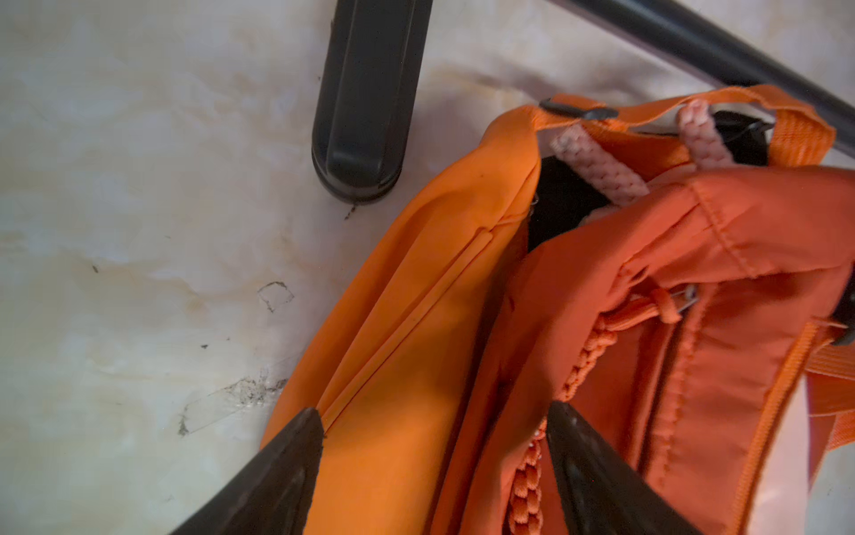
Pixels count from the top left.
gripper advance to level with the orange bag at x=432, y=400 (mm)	15
